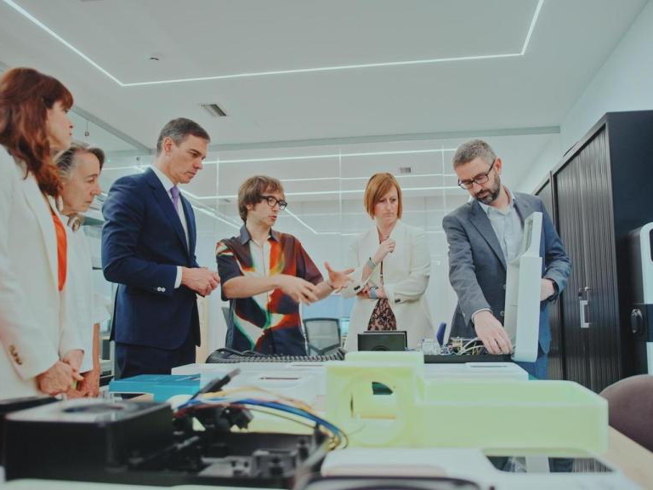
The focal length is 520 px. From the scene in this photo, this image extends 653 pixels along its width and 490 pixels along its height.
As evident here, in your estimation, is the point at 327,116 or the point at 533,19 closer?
the point at 533,19

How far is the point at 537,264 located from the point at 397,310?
1.25m

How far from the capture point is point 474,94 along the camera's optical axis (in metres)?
4.56

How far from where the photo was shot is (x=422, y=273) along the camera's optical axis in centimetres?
275

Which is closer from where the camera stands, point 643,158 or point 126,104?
point 643,158

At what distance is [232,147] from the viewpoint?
231 inches

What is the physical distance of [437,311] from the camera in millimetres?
5876

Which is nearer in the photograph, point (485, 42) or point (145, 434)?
point (145, 434)

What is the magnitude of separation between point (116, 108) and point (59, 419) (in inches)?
184

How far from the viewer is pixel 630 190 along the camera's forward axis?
2.87 metres

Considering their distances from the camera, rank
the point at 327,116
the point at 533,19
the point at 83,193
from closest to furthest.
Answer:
the point at 83,193 → the point at 533,19 → the point at 327,116

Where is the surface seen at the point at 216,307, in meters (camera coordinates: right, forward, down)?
(-1.38, 6.47, 0.78)

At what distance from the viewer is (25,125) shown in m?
1.37

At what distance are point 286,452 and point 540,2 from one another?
337 cm

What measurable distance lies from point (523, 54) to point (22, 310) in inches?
149

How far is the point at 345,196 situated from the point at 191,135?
441 centimetres

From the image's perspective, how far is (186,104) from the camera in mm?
4733

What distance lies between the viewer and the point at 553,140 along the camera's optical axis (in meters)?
5.60

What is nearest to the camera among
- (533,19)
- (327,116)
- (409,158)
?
(533,19)

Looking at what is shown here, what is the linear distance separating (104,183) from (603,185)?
450cm

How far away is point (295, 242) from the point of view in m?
2.53

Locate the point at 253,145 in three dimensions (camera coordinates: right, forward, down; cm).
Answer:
(-82, 584, -112)

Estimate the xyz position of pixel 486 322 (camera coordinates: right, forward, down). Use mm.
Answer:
(530, 1717, 257)
